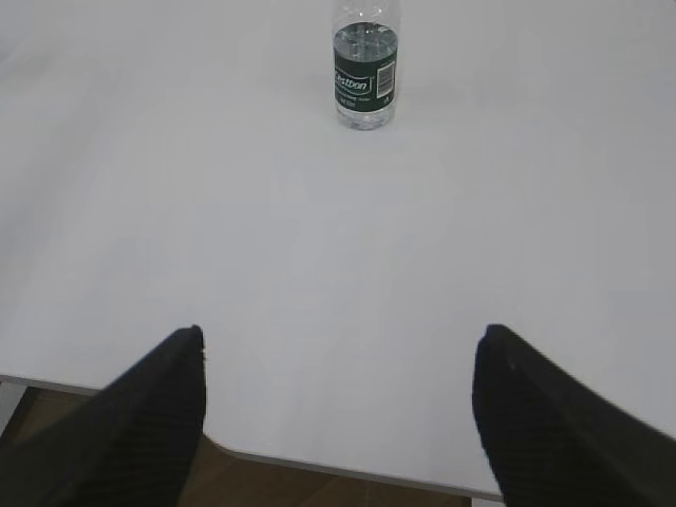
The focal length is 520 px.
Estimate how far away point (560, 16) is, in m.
0.619
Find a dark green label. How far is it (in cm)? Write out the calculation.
Position in the image: (364, 85)
Opposite edges: (335, 81), (394, 81)
Size in pixels = 394 − 335 = 59 px
Actual size ≈ 5.4 cm
Depth = focal length × actual size / size in pixels = 520 × 5.4 / 59 = 47.6 cm
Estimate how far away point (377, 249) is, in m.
0.419
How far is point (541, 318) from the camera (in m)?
0.376
